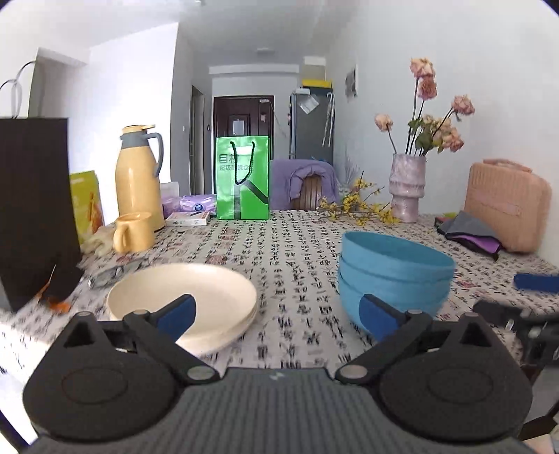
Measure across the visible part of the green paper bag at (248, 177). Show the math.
Real size ≈ 16.9 cm
Endpoints: (216, 177), (268, 177)
Size in pixels = 268 - 216 = 52 px
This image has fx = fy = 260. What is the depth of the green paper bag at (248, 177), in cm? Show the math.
Distance from the camera = focal length * real size / size in pixels = 260 * 16.9 / 52 = 84.5 cm
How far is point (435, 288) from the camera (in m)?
0.226
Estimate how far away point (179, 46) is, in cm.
247.4
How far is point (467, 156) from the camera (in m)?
0.870
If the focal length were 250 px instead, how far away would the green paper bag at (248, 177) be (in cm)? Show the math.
Distance from the camera = focal length * real size / size in pixels = 250 * 16.9 / 52 = 81.2 cm
